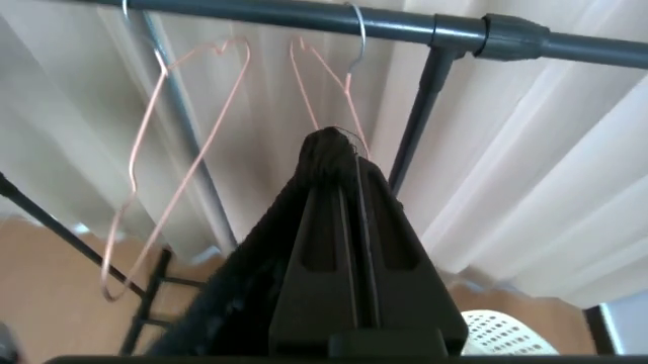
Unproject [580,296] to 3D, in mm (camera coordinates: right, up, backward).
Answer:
(951, -419, -1197)

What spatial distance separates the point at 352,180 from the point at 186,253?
1.35 meters

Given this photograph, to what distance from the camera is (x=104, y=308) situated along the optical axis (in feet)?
4.18

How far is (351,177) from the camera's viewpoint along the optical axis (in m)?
0.10

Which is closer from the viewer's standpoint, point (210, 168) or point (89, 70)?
point (89, 70)

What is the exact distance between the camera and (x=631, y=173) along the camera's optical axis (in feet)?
2.14

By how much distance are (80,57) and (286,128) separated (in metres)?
0.40

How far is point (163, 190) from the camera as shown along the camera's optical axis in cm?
98.0

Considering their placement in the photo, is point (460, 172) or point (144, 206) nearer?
point (460, 172)

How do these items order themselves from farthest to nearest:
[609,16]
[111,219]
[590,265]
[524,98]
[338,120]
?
[111,219] > [590,265] > [338,120] > [524,98] > [609,16]

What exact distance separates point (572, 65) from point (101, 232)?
5.181 ft

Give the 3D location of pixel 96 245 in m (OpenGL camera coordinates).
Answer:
(-0.967, -0.267, -1.401)

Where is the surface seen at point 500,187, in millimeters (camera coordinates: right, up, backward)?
(414, -11, -759)

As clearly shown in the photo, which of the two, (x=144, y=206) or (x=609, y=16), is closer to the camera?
(x=609, y=16)

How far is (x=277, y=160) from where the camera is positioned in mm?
739

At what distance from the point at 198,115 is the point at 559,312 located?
5.016 feet

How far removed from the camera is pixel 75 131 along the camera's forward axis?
2.624ft

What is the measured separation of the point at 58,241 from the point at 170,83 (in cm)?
131.5

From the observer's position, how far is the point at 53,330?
122.2 centimetres

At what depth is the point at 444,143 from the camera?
675 millimetres

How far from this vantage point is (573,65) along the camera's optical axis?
0.48 m

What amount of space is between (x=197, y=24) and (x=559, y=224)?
930 millimetres

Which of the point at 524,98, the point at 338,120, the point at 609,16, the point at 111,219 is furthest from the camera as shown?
the point at 111,219
